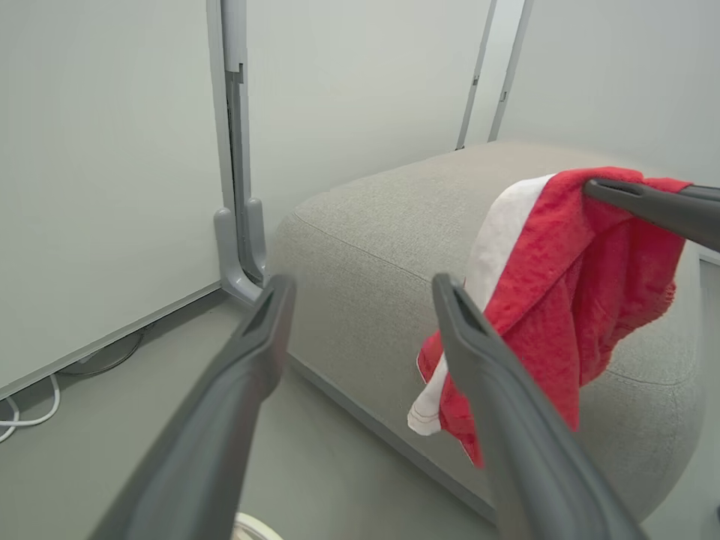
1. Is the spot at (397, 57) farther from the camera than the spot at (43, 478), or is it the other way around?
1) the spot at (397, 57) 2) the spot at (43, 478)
1
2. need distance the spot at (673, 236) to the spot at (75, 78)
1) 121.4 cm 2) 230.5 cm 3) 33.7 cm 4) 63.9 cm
4
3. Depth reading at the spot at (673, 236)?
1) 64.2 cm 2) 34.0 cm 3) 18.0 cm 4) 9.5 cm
3
